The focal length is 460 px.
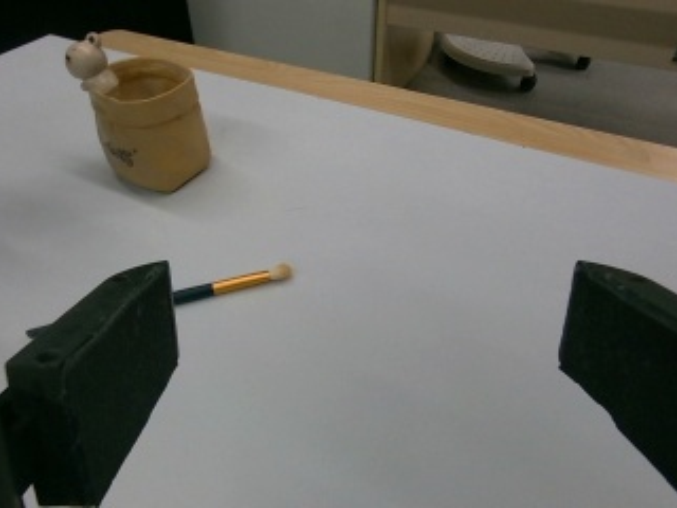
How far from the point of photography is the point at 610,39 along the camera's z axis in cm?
117.6

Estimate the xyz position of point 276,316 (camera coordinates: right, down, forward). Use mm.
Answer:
(-36, 36, 265)

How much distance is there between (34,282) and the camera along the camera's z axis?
0.284 metres

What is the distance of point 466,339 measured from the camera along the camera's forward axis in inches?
10.01

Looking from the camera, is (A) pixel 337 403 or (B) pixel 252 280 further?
(B) pixel 252 280

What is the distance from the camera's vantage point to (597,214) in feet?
1.078

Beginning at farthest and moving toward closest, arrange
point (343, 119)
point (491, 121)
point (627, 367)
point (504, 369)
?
point (491, 121) → point (343, 119) → point (504, 369) → point (627, 367)

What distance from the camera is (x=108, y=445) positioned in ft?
0.226

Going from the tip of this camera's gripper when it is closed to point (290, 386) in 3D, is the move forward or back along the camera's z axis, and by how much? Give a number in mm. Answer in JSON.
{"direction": "forward", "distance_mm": 122}

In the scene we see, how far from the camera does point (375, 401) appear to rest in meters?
0.229

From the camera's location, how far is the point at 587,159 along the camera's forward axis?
41.3cm

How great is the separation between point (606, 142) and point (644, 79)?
1755mm

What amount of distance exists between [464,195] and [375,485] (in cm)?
21.7

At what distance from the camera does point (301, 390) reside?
0.232m

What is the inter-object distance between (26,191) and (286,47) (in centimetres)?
141.2

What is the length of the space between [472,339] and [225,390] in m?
0.135

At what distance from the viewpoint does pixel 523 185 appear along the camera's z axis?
353 mm

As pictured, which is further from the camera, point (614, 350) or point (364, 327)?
point (364, 327)

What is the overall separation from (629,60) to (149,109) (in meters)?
1.304

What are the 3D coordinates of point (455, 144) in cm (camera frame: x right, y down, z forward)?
(10.0, -9.3, 39.3)

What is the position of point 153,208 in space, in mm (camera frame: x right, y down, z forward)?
(-137, -34, 337)

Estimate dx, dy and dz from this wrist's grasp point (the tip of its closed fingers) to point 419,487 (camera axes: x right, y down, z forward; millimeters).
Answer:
(29, 95, 87)

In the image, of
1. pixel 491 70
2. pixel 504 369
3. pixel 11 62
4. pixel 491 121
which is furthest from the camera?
pixel 491 70

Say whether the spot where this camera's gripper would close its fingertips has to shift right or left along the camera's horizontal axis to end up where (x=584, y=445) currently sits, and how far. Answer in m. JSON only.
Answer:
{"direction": "right", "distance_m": 0.107}

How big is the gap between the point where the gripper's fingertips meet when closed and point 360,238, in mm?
201

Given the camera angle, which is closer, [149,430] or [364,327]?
[149,430]

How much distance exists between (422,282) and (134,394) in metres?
0.224
